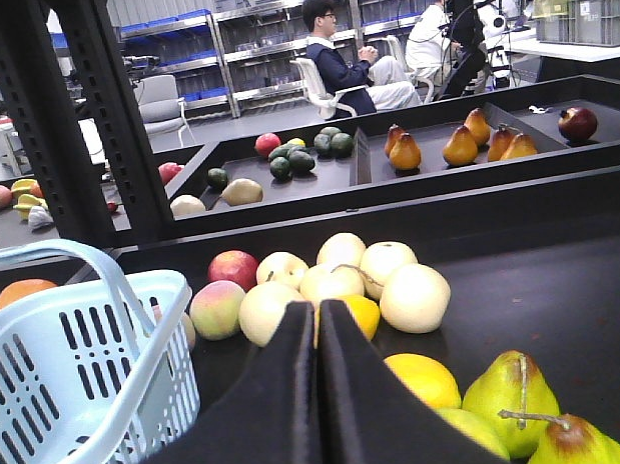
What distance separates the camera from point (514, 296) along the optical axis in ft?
2.064

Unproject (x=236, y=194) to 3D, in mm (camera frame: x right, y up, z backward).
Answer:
(-160, 82, -1079)

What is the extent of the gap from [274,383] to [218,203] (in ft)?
3.676

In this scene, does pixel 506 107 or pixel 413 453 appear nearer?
pixel 413 453

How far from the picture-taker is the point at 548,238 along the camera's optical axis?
0.749m

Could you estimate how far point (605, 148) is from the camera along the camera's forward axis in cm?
85.5

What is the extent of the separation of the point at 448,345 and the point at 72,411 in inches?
16.63

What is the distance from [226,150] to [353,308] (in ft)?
3.684

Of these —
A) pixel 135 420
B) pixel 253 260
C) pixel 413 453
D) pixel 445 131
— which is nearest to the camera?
pixel 413 453

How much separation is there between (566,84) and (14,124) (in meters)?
1.441

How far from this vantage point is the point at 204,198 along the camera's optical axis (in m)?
1.270

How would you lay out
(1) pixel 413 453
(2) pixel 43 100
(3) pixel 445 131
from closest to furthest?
1. (1) pixel 413 453
2. (2) pixel 43 100
3. (3) pixel 445 131

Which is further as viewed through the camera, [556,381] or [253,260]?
[253,260]

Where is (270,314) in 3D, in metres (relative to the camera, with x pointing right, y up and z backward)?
(-0.046, -0.098, -0.590)

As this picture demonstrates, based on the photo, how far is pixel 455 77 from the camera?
7.877 feet

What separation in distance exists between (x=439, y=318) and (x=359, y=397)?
520mm

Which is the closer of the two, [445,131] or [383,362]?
[383,362]

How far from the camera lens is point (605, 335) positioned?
53.1 centimetres

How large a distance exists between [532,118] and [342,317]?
4.803 ft

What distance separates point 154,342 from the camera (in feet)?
1.318

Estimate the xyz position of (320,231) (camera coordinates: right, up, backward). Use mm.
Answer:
(16, 1, -819)

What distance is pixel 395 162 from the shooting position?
1167 mm

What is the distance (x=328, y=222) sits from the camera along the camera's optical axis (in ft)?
2.666
